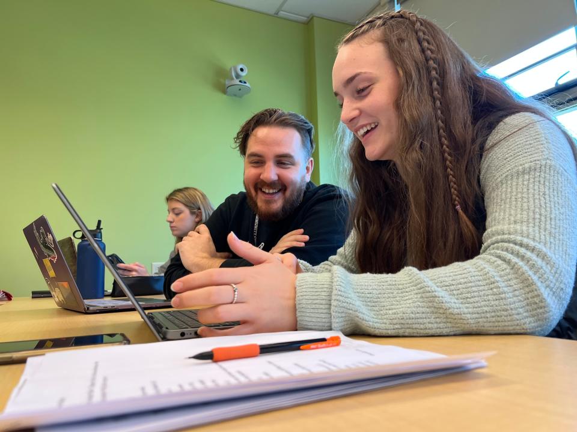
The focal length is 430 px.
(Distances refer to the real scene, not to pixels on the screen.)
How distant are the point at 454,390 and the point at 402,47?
0.80 meters

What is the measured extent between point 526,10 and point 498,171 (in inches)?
68.2

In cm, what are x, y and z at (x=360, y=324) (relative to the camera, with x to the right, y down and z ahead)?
(9, 14, 54)

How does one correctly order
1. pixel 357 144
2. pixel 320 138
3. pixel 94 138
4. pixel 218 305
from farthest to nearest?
pixel 320 138 > pixel 94 138 > pixel 357 144 > pixel 218 305

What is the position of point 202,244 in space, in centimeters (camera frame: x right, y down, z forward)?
(-32, 11, 162)

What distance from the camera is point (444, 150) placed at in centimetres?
84

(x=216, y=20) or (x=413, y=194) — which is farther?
(x=216, y=20)

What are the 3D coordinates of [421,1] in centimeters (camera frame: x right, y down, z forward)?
(81, -131, 262)

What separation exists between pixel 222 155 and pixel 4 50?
4.60 ft

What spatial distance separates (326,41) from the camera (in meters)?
3.27

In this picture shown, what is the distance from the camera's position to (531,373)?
1.18 feet

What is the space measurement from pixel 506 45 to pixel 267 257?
1993mm

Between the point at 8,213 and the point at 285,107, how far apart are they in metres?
1.92

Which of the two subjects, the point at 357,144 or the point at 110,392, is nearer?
the point at 110,392

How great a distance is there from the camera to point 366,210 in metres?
1.10

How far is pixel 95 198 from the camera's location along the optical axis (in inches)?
103

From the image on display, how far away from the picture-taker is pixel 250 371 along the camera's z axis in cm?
31

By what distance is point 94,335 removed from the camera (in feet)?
1.97

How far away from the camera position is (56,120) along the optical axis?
8.49ft

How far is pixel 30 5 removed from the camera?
2596mm

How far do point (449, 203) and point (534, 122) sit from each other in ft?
0.64

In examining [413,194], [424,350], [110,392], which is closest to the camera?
[110,392]

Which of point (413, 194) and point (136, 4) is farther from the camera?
point (136, 4)
